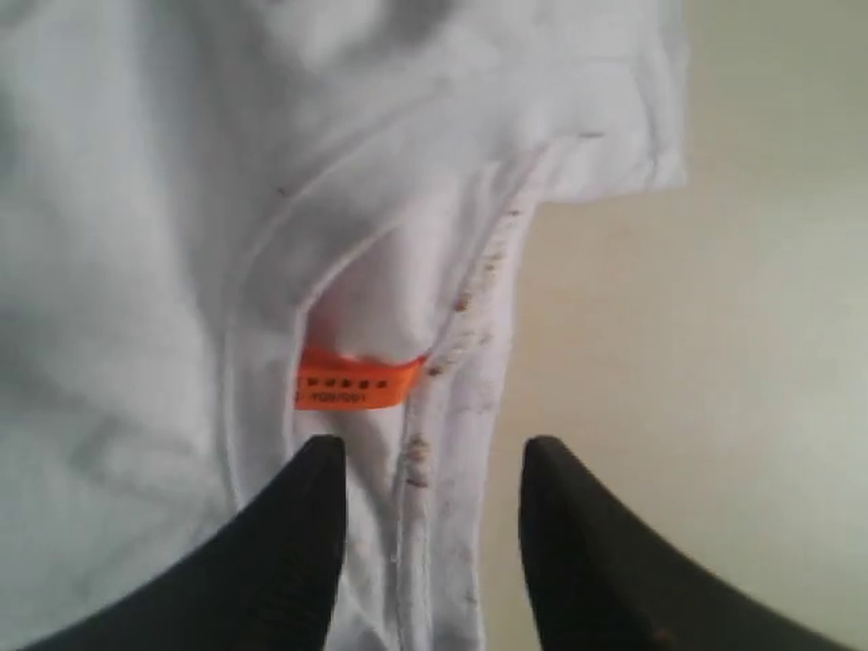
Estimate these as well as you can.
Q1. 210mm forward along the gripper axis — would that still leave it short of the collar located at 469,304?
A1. No.

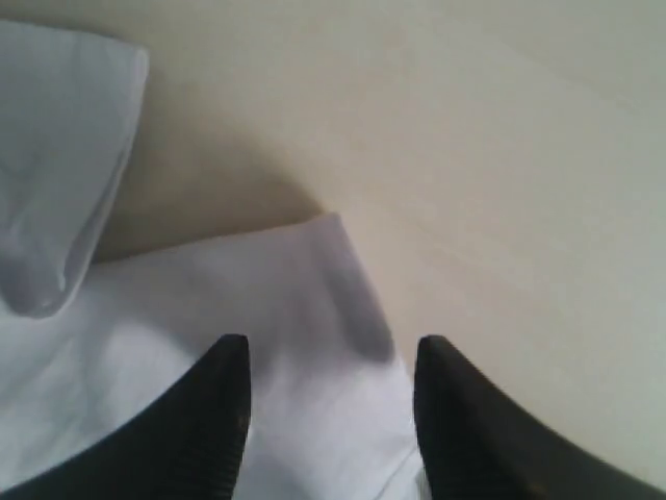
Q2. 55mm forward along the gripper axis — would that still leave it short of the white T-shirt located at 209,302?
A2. No.

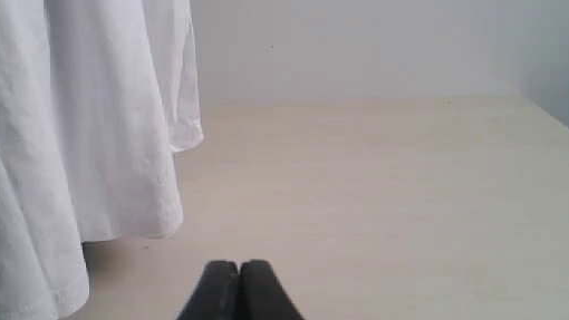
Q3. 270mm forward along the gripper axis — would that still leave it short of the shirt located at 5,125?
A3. No.

